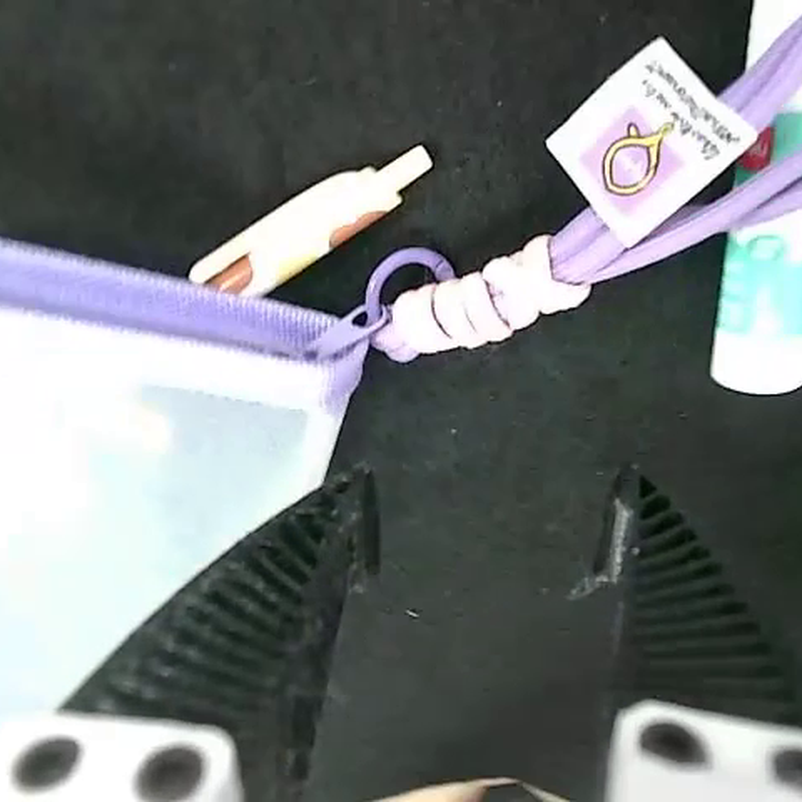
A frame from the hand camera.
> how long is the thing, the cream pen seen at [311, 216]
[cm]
5.7 cm
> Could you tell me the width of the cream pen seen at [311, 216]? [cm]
1.4 cm
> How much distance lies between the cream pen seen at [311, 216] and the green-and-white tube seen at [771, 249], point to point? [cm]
10.1 cm
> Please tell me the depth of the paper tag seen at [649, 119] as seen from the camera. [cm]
14.8 cm
